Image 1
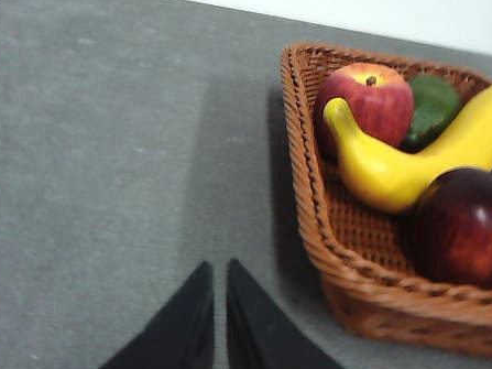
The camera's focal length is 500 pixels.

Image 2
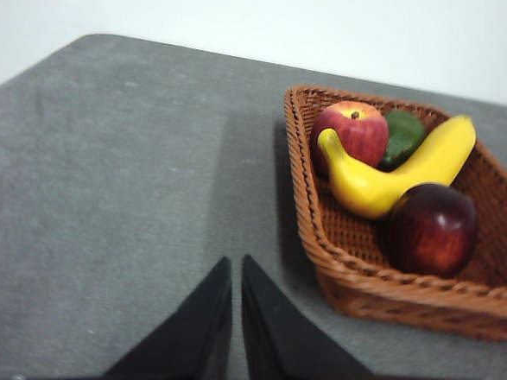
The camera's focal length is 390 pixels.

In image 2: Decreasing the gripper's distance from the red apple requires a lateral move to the right.
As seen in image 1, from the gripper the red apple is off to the right.
